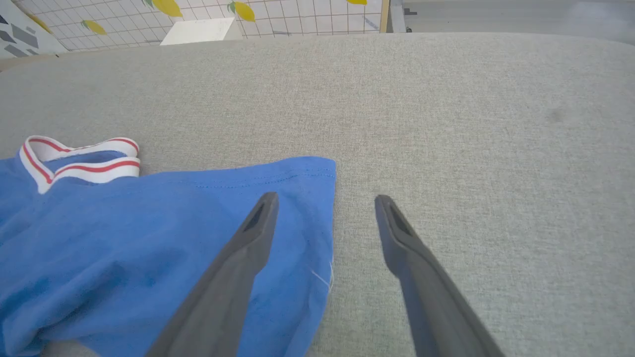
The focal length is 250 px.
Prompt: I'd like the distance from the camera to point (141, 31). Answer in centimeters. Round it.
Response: 85 cm

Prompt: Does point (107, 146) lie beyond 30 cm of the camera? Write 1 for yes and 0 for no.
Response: 0

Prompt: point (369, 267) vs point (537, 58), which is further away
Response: point (537, 58)

